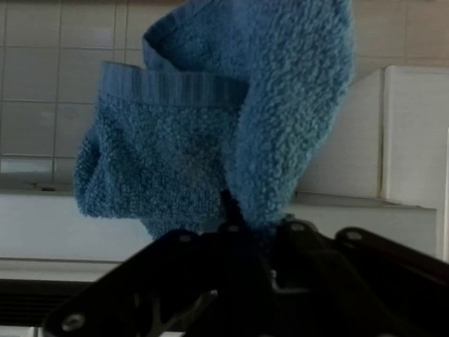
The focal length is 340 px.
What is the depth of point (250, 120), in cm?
12.4
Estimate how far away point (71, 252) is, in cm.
22.0
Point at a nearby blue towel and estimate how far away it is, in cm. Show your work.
Location: (188, 141)
Opposite edges: (94, 119), (333, 119)
Apparent size = 333 - 94 = 239 px
Real size ~ 10.3 cm
Depth = focal length * real size / apparent size = 340 * 10.3 / 239 = 14.7 cm
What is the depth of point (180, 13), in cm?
16.9
